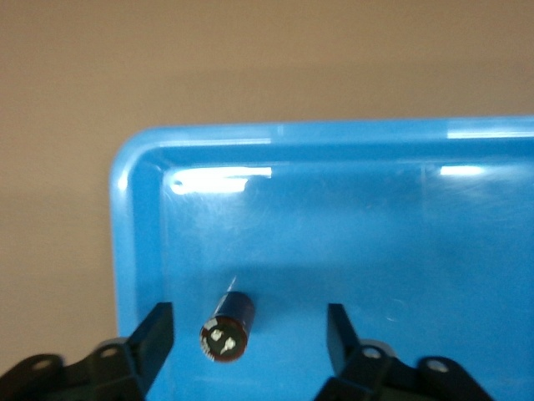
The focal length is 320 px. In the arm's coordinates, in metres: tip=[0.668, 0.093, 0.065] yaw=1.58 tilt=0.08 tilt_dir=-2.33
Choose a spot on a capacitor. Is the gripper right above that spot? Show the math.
Capacitor: at (225, 332)
Where the gripper would land: (261, 286)
Offset right in the picture ≈ -0.016 m
Offset up in the picture ≈ -0.012 m
Picture right, in the arm's axes = (cos(yaw), sin(yaw)) = (cos(1.58), sin(1.58)) = (-0.009, 1.000)
Picture up, in the arm's axes = (-sin(yaw), cos(yaw)) = (-1.000, -0.009)
Move = offset right * picture right + offset up * picture up = -0.016 * (-0.009, 1.000) + (-0.012) * (-1.000, -0.009) = (0.012, -0.016) m
Target = tip + move = (0.668, 0.093) + (0.012, -0.016) = (0.680, 0.077) m
Distance to move = sqrt(0.012^2 + (-0.016)^2) = 0.02000 m
Lined up (within 0.02 m)? 0.02000 >= 0.02, so no
